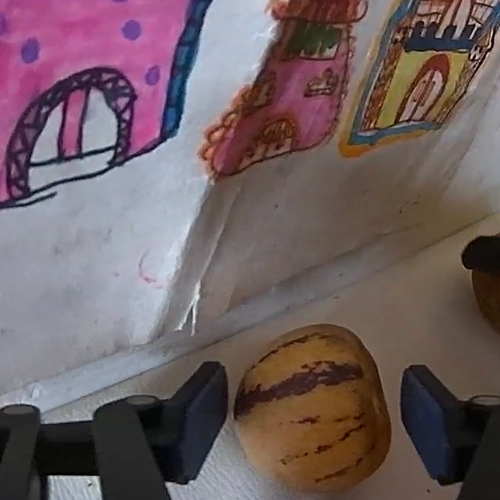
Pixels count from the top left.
Prompt: Could you tell me whether the striped melon would fit into a gap 0.03 meters wide?
Response: nope

